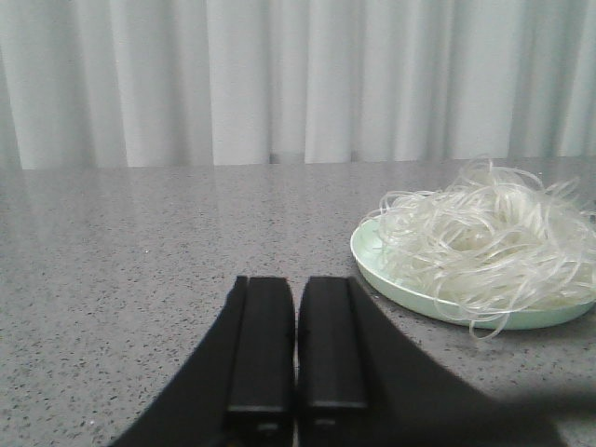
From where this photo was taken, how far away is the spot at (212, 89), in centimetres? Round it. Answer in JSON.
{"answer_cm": 70}
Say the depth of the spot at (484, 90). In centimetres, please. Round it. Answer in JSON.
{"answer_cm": 72}
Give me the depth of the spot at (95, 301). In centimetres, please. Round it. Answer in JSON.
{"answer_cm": 33}
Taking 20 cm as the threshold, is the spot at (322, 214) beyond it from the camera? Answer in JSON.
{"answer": true}
